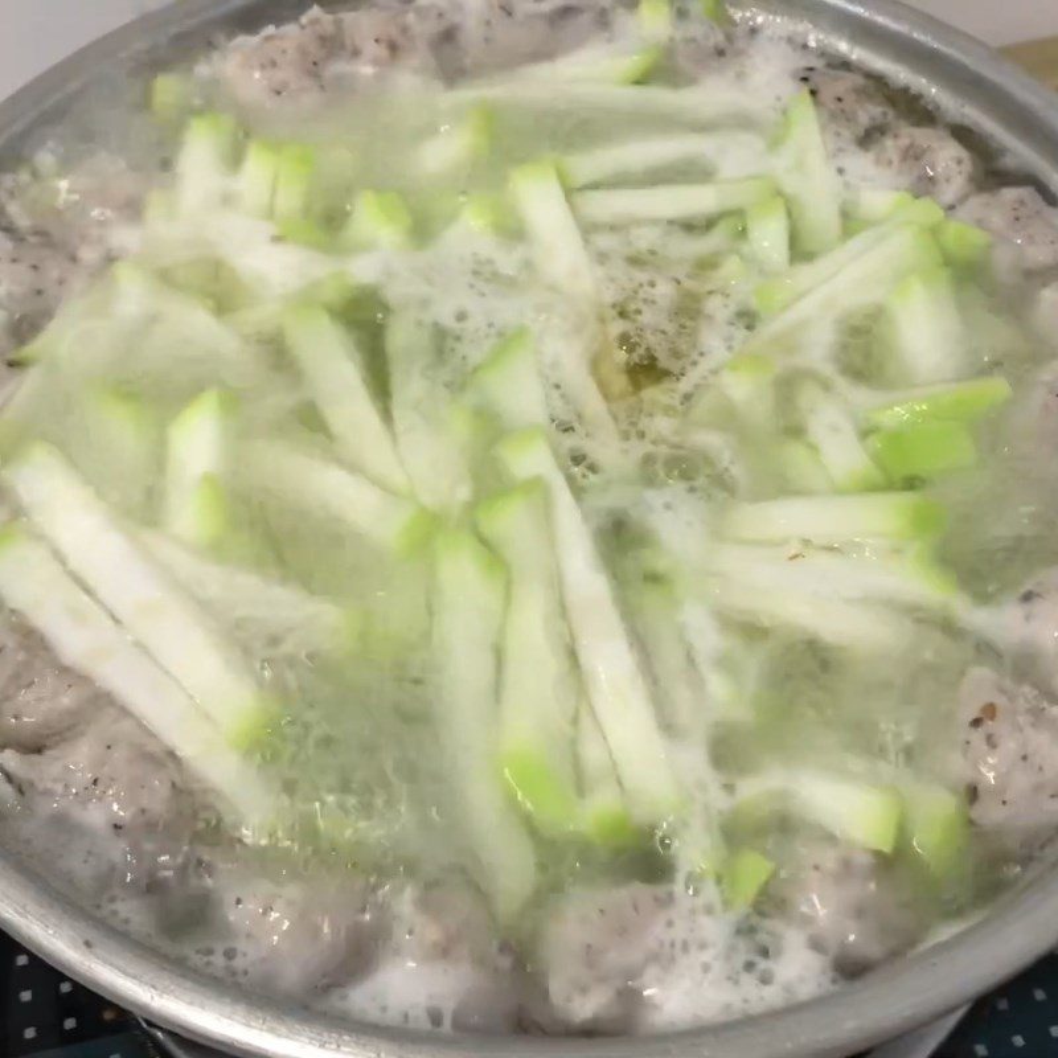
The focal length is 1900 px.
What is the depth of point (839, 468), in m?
0.480
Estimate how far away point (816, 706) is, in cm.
44.8
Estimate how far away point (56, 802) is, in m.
0.424
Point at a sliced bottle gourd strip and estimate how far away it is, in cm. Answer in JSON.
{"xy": [476, 714], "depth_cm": 43.4}
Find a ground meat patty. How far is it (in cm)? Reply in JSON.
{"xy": [298, 926], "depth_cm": 40.7}
